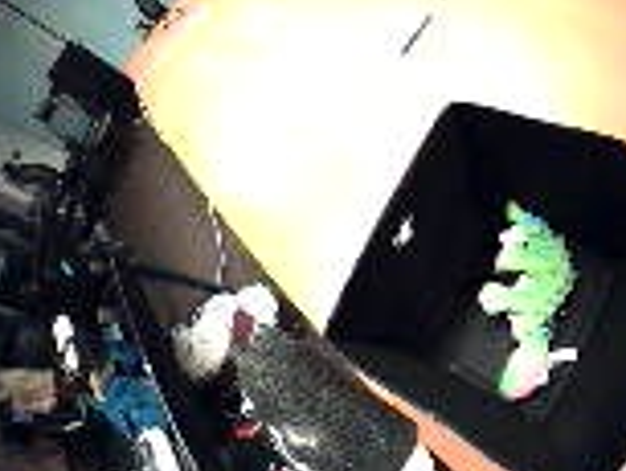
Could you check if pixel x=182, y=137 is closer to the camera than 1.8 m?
Yep.
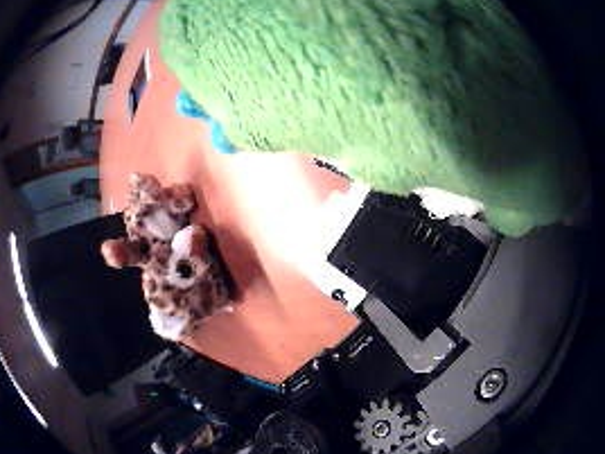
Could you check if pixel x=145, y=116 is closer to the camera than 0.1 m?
Nope.
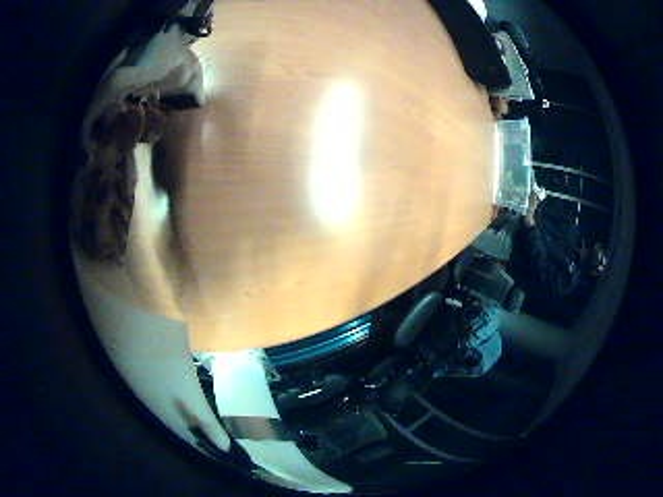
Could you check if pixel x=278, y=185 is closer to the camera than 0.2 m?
Yep.
